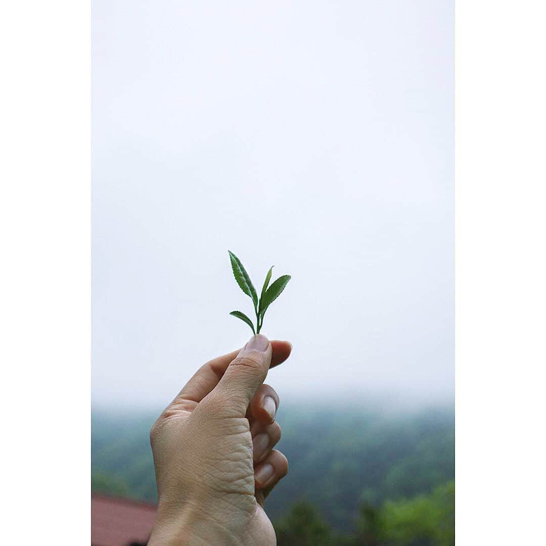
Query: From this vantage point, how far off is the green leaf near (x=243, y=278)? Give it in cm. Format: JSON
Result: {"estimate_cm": 53.4}
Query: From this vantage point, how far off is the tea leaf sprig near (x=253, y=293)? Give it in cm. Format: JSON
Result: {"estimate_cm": 54.0}
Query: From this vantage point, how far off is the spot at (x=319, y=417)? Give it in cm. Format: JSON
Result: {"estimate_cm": 72.8}
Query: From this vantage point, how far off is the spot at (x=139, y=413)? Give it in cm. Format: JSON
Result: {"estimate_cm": 74.3}
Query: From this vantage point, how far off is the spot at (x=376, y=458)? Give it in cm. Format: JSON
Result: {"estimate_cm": 73.3}
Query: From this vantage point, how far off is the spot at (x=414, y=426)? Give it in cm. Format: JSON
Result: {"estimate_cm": 72.2}
